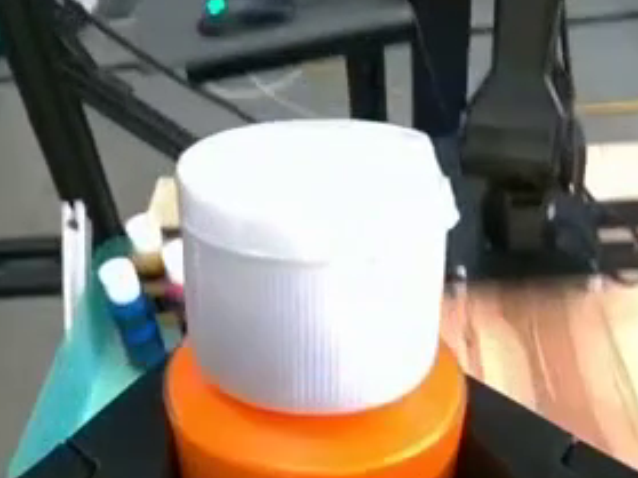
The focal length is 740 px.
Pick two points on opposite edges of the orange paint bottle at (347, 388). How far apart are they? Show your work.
Physical size ≈ 3.3 cm
Edges: (165, 388), (465, 388)
Apparent size = 465 - 165 = 300 px
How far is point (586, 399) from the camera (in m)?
0.523
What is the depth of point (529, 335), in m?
0.578
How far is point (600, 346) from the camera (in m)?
0.556
